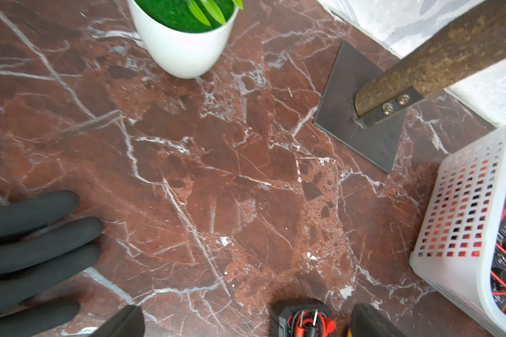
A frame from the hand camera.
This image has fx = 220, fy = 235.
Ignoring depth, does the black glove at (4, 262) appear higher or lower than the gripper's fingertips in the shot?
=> Higher
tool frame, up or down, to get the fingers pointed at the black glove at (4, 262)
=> Down
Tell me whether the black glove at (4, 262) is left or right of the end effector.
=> Left
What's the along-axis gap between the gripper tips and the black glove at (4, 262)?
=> 0.06 m
